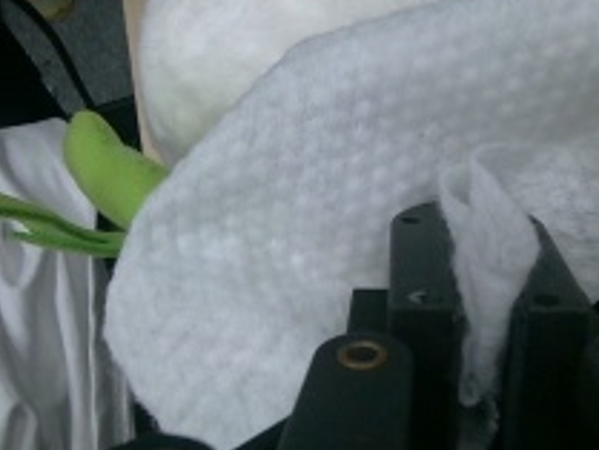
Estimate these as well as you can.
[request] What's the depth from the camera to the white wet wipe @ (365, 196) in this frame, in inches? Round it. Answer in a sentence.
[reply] Measured from the camera, the white wet wipe @ (365, 196) is 5 inches away.
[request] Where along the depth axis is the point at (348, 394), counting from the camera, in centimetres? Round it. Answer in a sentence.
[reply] Seen from the camera, the point at (348, 394) lies at a depth of 6 centimetres.
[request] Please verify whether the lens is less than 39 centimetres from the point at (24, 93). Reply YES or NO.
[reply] NO
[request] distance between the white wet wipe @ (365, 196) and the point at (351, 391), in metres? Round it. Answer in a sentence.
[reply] The white wet wipe @ (365, 196) and the point at (351, 391) are 0.06 metres apart.
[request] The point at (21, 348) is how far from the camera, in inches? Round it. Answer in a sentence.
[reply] The z-distance from the camera to the point at (21, 348) is 12 inches.
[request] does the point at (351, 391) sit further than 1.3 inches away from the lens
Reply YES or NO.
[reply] YES
